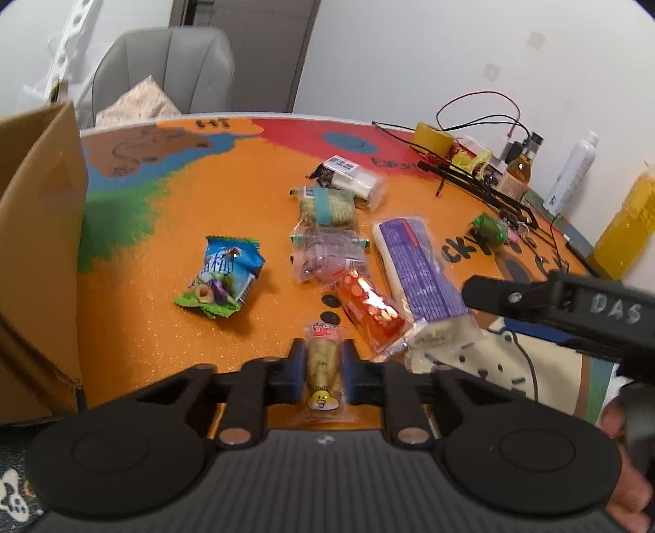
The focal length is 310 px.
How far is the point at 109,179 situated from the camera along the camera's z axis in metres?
0.25

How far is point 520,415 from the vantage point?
0.06m

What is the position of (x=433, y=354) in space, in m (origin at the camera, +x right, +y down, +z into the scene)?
(0.074, 0.054, 0.194)

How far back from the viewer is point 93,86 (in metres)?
0.58

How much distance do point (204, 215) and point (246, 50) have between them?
1800mm

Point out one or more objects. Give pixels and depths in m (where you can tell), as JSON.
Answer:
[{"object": "cardboard box", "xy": [37, 254]}, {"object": "small yellow-green snack stick", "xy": [324, 369], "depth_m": 0.130}]

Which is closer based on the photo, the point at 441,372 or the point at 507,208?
the point at 441,372

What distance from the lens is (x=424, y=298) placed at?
19.5 cm

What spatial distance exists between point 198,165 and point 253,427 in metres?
0.31

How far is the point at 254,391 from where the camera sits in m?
0.08

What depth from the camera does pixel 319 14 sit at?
1.37m

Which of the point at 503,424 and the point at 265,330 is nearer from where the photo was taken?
the point at 503,424

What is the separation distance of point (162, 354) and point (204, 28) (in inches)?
42.87

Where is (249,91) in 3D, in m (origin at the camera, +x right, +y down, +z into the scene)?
(-0.481, -1.163, 1.650)

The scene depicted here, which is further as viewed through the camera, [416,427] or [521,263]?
[521,263]

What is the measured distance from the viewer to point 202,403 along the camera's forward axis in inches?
3.02

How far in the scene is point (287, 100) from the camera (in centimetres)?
181.5

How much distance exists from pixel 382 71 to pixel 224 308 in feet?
4.35
